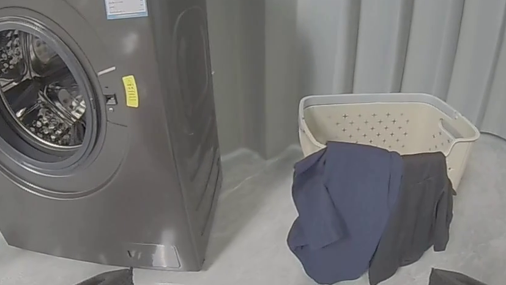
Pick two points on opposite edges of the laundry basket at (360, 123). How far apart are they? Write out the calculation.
Real span ≈ 40.6 cm
Endpoints: (299, 111), (471, 147)
Span in the image = √((471 − 299)² + (147 − 111)²) = 176 px
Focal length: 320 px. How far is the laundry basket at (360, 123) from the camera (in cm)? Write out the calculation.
Depth = focal length × real span ÷ span in the image = 320 × 40.6 ÷ 176 = 73.8 cm
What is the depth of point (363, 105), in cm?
81.1
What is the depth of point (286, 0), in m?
0.973
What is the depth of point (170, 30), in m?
0.519
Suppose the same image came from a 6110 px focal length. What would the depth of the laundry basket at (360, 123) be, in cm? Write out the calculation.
Depth = focal length × real span ÷ span in the image = 6110 × 40.6 ÷ 176 = 1409.5 cm
